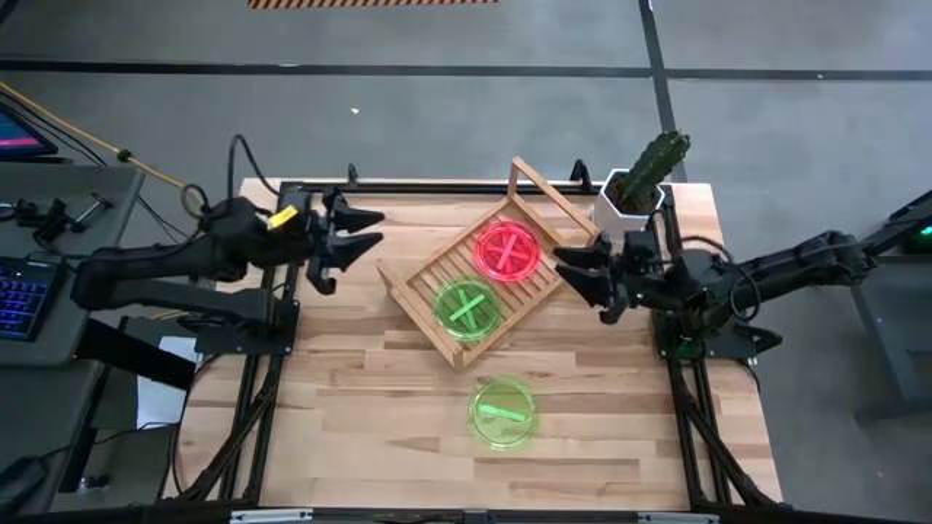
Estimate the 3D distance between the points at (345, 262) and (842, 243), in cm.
78.7
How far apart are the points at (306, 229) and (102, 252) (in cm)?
33.5
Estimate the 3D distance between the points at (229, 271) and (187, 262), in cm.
7.2
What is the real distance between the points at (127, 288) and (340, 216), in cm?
40.1
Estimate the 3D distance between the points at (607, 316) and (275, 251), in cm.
48.5
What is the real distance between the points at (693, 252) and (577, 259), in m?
0.17
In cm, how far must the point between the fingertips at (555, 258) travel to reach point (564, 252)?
2.7
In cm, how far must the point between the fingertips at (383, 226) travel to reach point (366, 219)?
3.4
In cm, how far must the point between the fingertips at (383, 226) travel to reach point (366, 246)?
3.9
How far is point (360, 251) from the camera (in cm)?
67.2
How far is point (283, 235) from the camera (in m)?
0.67
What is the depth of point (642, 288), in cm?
70.1
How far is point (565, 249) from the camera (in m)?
0.73
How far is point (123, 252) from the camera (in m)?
0.70
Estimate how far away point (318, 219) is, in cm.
68.3
